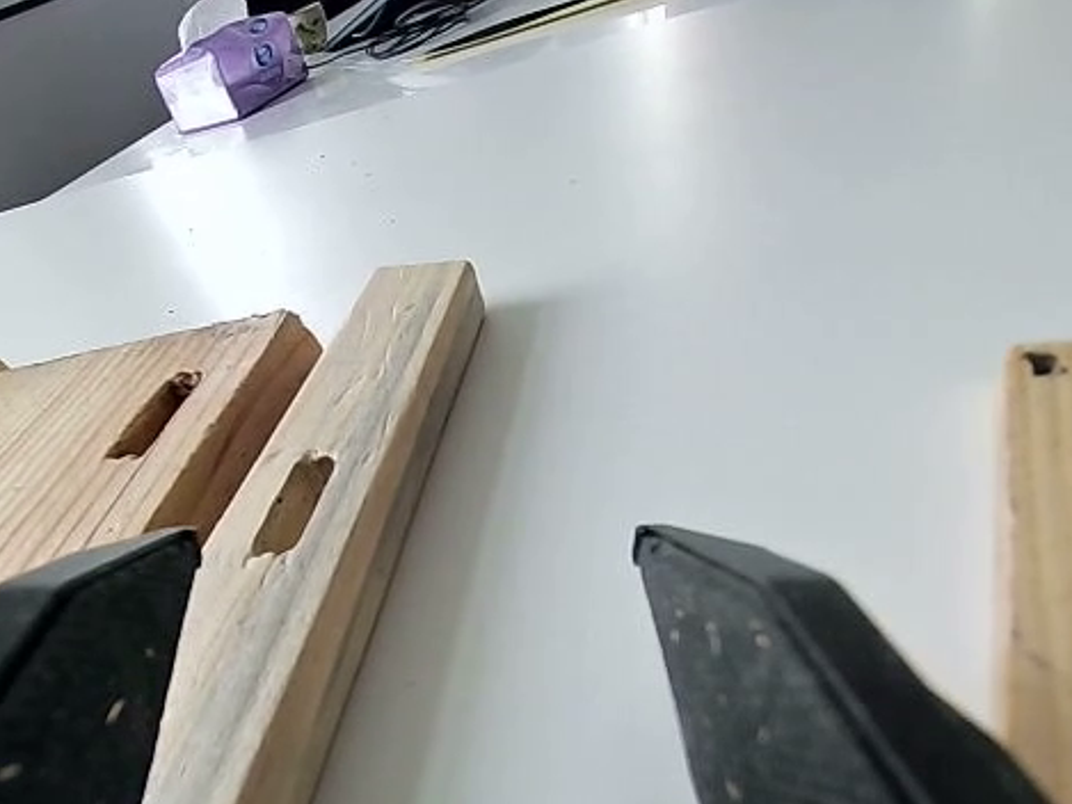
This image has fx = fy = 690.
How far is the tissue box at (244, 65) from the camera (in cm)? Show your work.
Actual size ≈ 14.1 cm
Edge pixels: (168, 104), (295, 40)
Size in pixels = √((295 - 168)² + (104 - 40)²) = 142 px
Distance = focal length · actual size / size in pixels = 690 · 14.1 / 142 = 68.5 cm
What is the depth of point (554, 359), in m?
0.19
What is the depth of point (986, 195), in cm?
18.2
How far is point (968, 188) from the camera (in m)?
0.19
